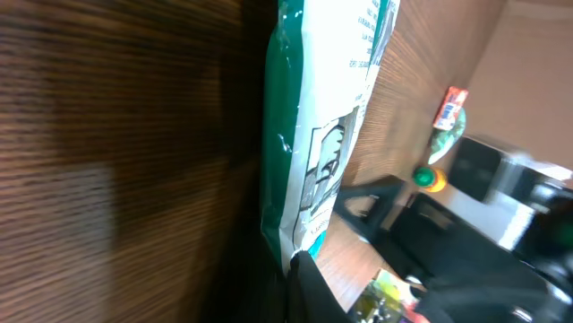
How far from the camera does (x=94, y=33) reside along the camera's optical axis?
6.3cm

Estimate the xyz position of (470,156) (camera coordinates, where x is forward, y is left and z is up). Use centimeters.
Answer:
(21.3, -13.5, 0.5)

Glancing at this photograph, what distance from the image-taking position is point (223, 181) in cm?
11.9

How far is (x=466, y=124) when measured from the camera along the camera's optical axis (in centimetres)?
73.4

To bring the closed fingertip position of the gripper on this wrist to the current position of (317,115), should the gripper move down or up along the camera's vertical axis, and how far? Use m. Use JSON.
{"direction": "up", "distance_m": 0.046}

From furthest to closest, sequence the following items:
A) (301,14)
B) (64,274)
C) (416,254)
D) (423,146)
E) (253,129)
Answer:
(423,146), (416,254), (253,129), (64,274), (301,14)

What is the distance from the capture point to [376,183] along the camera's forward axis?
0.788ft

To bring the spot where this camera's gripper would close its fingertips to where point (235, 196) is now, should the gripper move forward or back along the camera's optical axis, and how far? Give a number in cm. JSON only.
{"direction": "forward", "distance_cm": 3.5}

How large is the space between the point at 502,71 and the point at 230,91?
82.1 cm

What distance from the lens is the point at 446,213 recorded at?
0.748 ft

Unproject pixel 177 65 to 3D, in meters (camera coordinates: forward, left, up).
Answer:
(0.082, 0.031, 0.028)

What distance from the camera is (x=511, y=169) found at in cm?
19.0

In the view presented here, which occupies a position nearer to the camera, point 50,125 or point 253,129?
point 50,125

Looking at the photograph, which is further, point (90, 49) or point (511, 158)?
point (511, 158)

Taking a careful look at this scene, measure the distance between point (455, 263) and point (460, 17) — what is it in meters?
0.295

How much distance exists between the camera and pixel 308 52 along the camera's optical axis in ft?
0.207

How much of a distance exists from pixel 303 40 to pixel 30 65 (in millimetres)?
55

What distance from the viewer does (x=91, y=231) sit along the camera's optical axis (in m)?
0.081

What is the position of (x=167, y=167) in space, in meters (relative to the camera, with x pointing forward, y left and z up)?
(0.094, 0.039, -0.001)

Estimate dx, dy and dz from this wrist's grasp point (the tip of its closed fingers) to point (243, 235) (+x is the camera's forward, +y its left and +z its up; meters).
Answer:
(0.055, 0.021, -0.004)

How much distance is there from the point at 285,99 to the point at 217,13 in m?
0.040

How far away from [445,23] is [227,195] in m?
0.302

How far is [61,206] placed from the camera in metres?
0.072

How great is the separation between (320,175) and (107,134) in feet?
0.195

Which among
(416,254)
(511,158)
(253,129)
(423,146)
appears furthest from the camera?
(423,146)

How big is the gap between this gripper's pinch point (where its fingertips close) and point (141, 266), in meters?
0.051

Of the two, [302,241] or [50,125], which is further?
[302,241]
